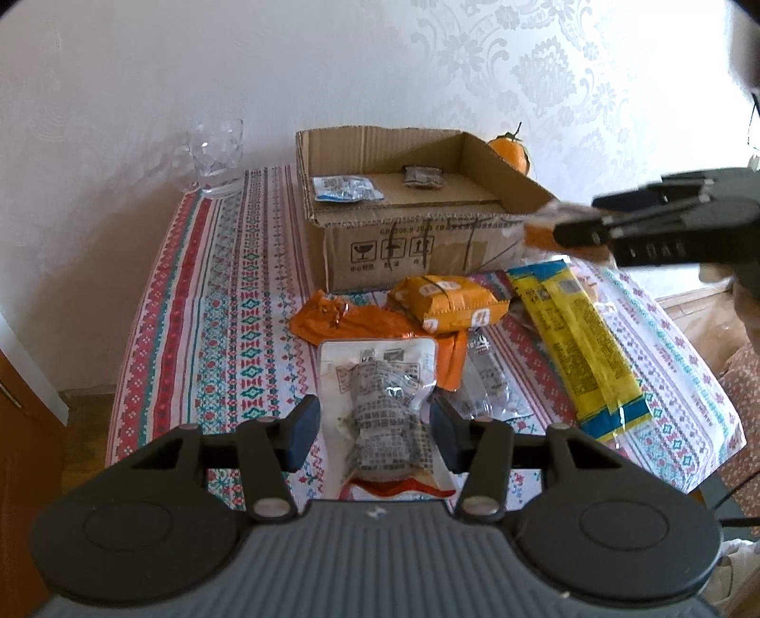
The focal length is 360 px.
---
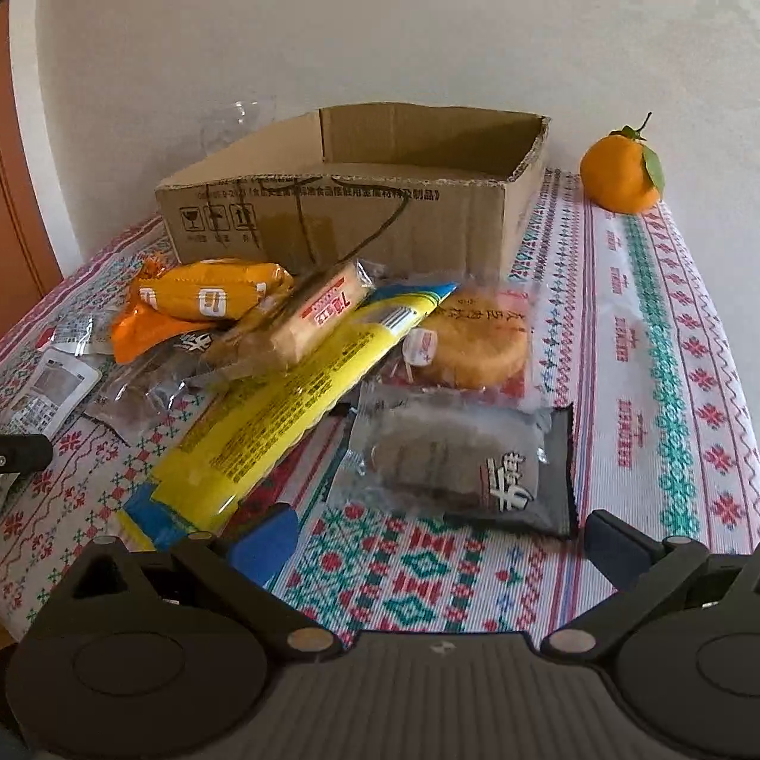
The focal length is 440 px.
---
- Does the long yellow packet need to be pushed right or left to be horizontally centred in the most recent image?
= right
